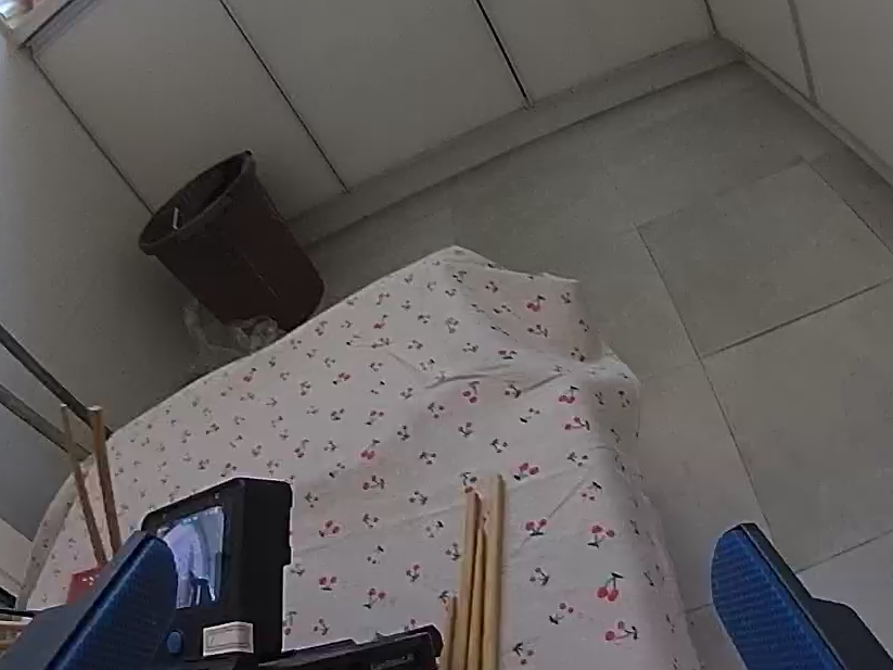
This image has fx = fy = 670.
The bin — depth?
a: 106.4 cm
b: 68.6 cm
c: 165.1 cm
a
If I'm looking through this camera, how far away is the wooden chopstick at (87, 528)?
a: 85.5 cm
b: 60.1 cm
b
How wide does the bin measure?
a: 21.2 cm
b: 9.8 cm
a
